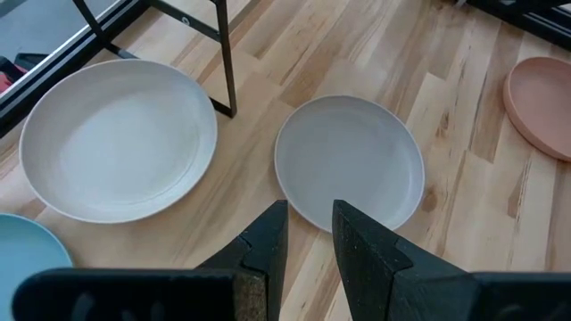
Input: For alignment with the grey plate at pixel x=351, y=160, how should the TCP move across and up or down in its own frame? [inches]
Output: right by 2.8 inches, down by 2.7 inches
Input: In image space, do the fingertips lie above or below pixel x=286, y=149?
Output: below
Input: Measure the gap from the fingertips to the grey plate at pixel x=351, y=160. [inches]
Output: 10.7 inches
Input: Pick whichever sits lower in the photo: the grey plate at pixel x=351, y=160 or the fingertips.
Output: the fingertips
